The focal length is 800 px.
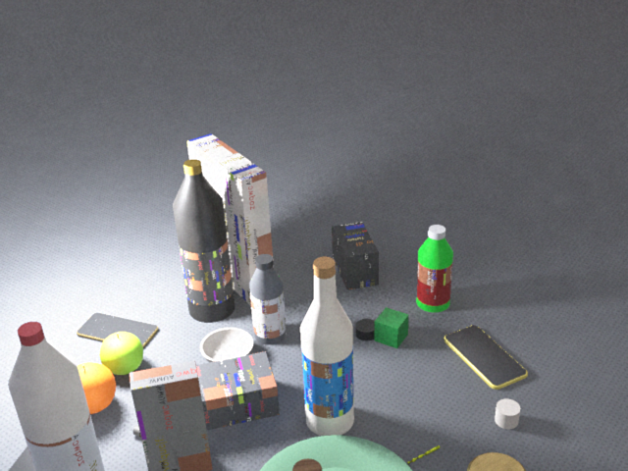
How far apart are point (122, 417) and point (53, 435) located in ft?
0.855

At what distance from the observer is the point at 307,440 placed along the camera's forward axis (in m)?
1.213

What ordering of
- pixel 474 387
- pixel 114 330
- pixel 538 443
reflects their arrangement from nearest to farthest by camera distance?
1. pixel 538 443
2. pixel 474 387
3. pixel 114 330

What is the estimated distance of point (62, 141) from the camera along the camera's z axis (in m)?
2.177

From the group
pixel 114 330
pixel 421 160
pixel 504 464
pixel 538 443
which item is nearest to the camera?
pixel 504 464

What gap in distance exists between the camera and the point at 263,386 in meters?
1.250

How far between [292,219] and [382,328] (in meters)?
0.467

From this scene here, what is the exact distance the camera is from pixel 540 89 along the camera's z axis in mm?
2356

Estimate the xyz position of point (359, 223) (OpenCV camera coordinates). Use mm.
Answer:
(92, -25, 1616)

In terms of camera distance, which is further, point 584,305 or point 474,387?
point 584,305

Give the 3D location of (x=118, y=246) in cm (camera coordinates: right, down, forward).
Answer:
(-42.1, 2.4, 172.1)

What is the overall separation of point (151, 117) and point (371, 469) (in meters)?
1.423

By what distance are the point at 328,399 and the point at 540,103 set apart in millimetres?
1389

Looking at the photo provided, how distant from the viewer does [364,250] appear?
60.29 inches

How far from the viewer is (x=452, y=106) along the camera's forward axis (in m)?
2.278

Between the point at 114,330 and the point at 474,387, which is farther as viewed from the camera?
the point at 114,330

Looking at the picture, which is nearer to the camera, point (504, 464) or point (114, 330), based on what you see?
point (504, 464)

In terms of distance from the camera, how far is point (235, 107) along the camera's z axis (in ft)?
7.646

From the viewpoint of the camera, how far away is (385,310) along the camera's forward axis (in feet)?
4.681

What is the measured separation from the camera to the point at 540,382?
4.341ft

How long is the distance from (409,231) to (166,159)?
0.701m

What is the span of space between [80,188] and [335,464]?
3.508 feet

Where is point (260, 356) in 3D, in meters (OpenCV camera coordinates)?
(-0.087, 0.198, 1.308)
